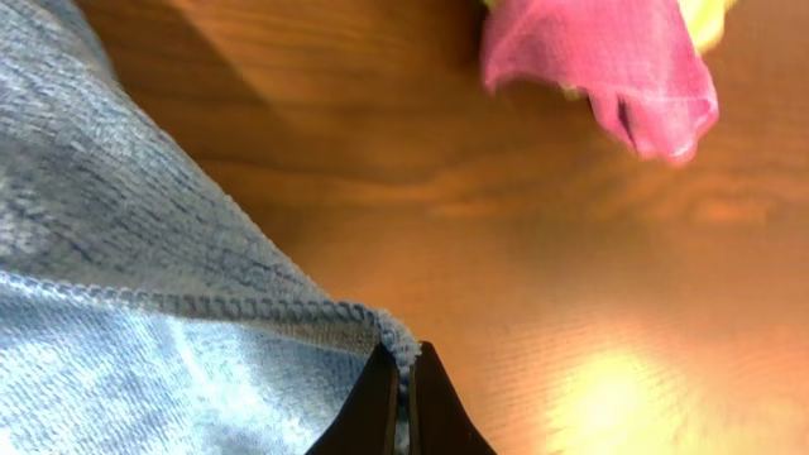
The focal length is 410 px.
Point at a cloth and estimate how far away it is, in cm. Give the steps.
Position in the image: (608, 48)
Opposite edges: (484, 82), (711, 82)
Apparent span = 711 - 484 = 227 px
Real span ≈ 12.5 cm
Distance from the camera = focal length · real span / apparent span = 410 · 12.5 / 227 = 22.6 cm
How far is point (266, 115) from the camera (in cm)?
18.7
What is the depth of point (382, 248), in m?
0.214
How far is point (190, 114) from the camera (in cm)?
17.6
